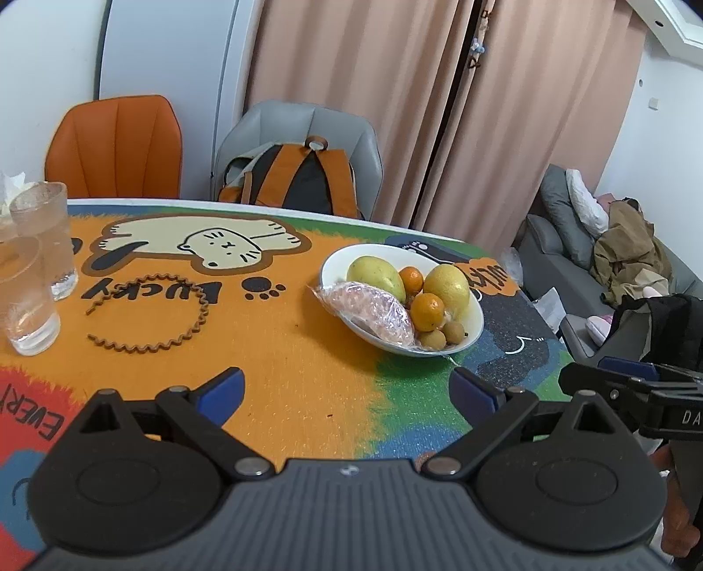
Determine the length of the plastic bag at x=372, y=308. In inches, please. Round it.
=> 4 inches
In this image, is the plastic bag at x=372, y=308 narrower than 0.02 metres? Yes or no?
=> no
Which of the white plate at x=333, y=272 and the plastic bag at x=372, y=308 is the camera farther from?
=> the white plate
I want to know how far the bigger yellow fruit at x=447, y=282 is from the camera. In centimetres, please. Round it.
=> 38 centimetres
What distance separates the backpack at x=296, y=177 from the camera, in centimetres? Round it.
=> 79 centimetres
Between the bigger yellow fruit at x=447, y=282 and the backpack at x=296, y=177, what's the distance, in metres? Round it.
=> 0.55 metres
